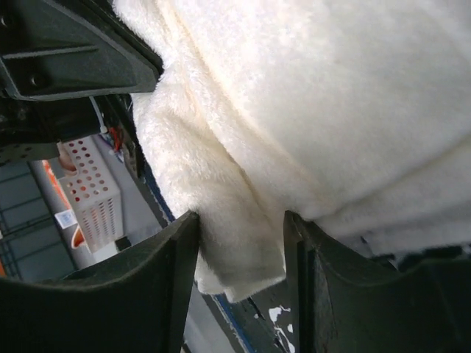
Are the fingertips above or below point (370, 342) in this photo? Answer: above
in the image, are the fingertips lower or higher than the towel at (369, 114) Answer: lower
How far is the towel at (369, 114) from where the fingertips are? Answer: 79 mm
